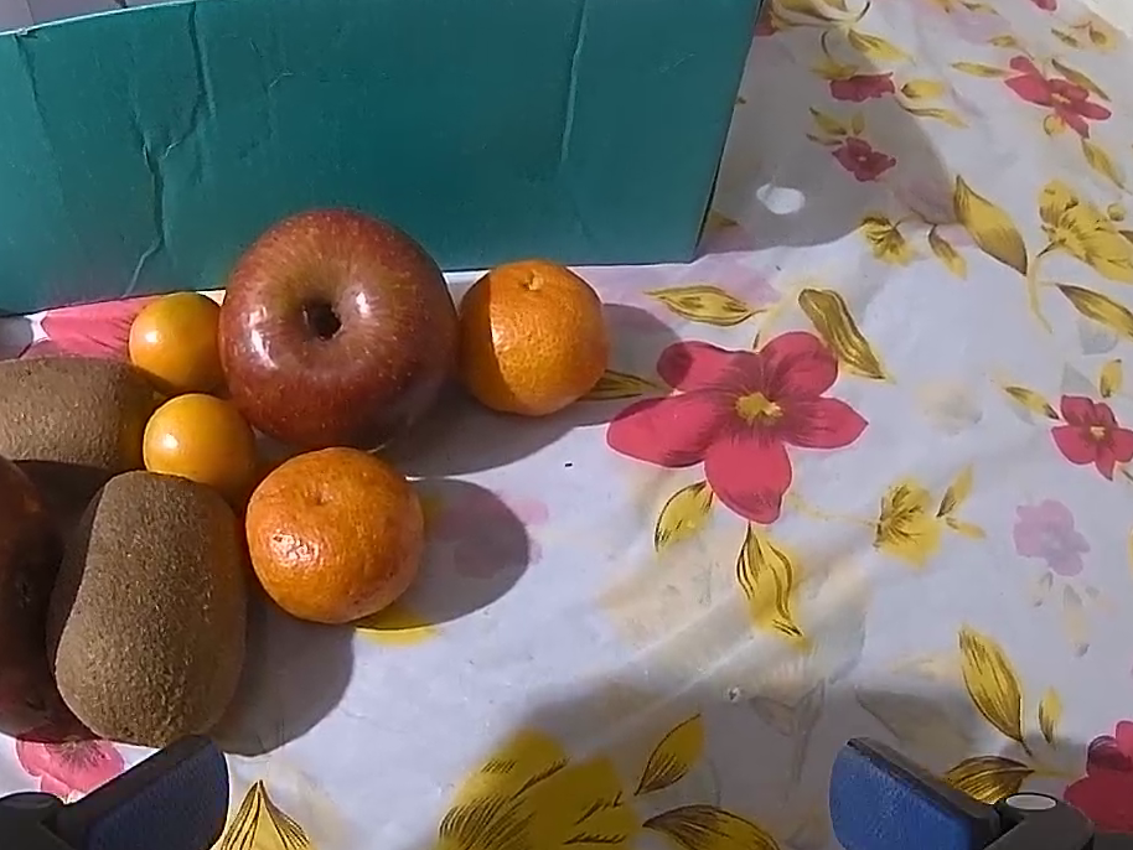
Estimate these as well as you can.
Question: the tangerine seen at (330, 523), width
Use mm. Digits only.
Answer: 43

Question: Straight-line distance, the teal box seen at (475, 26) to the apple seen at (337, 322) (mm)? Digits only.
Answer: 88

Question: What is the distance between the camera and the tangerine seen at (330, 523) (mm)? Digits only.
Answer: 211

